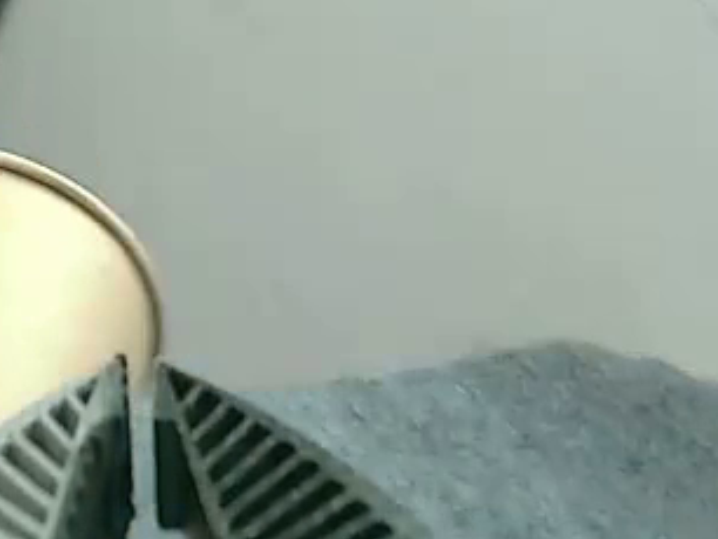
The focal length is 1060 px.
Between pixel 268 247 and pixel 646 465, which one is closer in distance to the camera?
pixel 646 465

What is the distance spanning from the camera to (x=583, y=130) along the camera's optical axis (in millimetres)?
402

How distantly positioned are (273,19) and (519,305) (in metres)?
0.186

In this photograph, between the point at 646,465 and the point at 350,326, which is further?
the point at 350,326

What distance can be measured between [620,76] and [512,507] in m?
0.178

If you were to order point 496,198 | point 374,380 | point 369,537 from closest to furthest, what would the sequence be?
point 369,537
point 374,380
point 496,198

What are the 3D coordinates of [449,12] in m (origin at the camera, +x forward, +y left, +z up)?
(0.438, -0.037, 0.105)

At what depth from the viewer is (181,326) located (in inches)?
21.97

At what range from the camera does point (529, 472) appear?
0.298 meters

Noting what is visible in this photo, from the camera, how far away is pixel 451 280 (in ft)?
1.455

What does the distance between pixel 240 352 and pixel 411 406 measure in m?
0.238

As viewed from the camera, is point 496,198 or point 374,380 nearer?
point 374,380

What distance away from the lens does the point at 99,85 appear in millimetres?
599

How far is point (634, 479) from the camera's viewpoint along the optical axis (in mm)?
313

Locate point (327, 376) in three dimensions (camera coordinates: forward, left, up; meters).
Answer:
(0.491, 0.015, -0.048)

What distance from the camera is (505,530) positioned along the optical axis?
0.274m

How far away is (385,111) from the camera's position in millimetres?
461

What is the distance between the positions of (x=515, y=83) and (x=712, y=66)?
7.4 cm

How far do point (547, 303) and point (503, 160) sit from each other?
5.8 centimetres

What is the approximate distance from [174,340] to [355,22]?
0.651 ft

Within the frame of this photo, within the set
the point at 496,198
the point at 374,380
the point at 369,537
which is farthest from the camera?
the point at 496,198

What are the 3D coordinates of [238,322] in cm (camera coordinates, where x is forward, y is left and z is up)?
(52.8, 6.0, -2.6)

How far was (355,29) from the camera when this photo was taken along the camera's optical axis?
0.471 m
